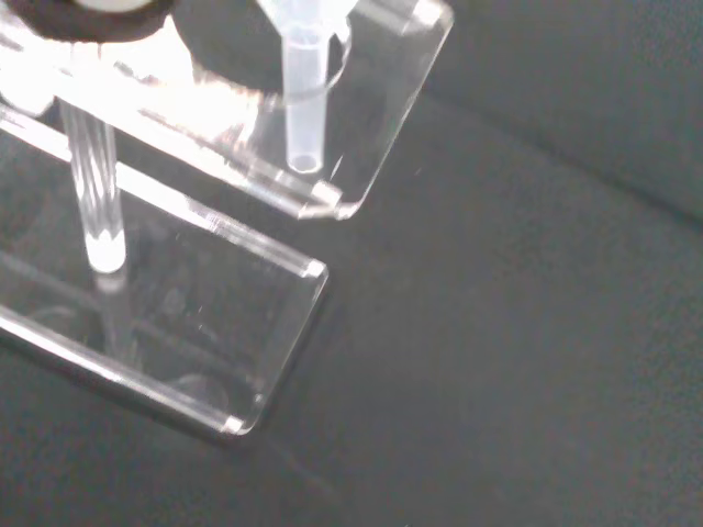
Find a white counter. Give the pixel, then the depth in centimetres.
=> No white counter in this image.
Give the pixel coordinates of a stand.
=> (254, 363)
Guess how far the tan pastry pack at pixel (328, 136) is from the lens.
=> Not in view.
